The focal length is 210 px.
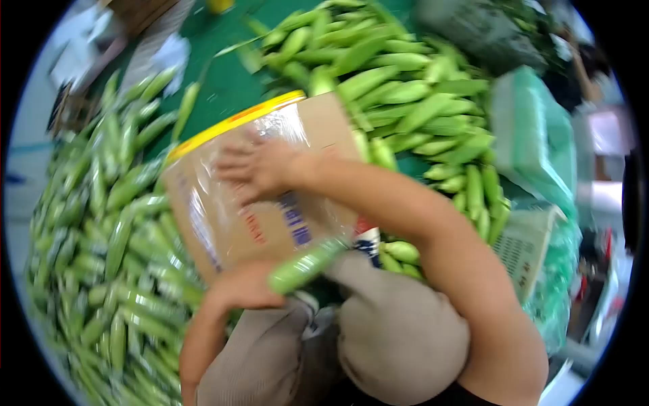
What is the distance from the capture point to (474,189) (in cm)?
55.6

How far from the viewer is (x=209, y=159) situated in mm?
372

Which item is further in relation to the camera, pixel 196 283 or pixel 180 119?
pixel 180 119

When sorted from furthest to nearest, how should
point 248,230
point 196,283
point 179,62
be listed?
point 179,62 → point 196,283 → point 248,230

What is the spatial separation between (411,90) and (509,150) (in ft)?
1.470

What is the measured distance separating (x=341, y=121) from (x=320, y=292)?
0.504 metres

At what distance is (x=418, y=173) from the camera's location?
2.148 feet

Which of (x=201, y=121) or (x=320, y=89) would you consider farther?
(x=201, y=121)

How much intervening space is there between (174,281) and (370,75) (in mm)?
758

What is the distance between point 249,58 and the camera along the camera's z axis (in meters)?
0.540

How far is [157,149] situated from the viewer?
0.527 m

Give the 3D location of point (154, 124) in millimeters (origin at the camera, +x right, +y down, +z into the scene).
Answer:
(-578, -270, 506)

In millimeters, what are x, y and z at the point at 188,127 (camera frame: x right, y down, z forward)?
(-430, -243, 535)

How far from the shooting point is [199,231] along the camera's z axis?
368 millimetres

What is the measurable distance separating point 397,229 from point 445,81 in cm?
59.0

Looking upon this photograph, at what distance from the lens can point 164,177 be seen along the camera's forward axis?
0.412 meters

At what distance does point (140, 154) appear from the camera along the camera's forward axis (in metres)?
0.519

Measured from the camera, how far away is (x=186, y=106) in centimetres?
52.5

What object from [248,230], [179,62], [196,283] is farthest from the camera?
[179,62]

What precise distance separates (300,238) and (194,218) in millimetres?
227

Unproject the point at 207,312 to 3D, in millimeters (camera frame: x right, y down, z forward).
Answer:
(-187, 177, 267)

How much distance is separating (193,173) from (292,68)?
409mm
